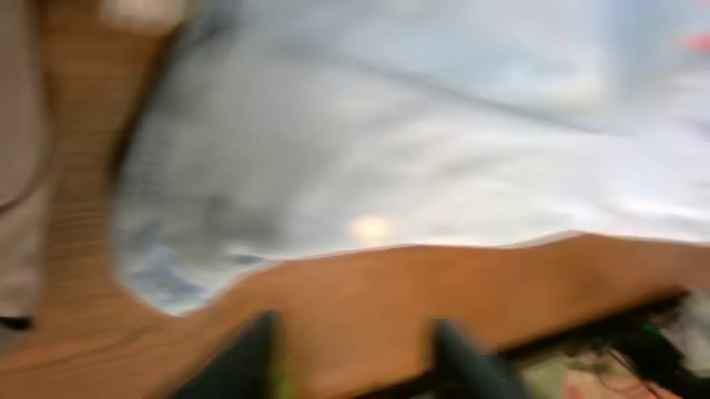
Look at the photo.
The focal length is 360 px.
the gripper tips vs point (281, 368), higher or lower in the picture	higher
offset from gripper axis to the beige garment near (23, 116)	3in left, 2in up
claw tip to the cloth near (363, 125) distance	3in
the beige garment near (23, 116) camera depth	3in
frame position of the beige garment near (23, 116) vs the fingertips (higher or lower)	higher
